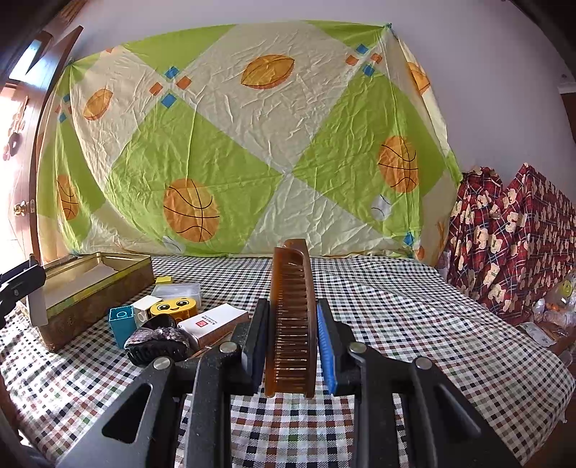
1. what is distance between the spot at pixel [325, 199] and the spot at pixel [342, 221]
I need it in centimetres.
6.8 centimetres
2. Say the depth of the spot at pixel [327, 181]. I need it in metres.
0.517 metres
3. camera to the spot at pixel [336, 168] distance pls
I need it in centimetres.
51.2 centimetres
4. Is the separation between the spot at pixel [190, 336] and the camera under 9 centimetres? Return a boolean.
False
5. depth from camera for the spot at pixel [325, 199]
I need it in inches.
20.7 inches
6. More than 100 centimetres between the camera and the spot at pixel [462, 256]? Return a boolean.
False
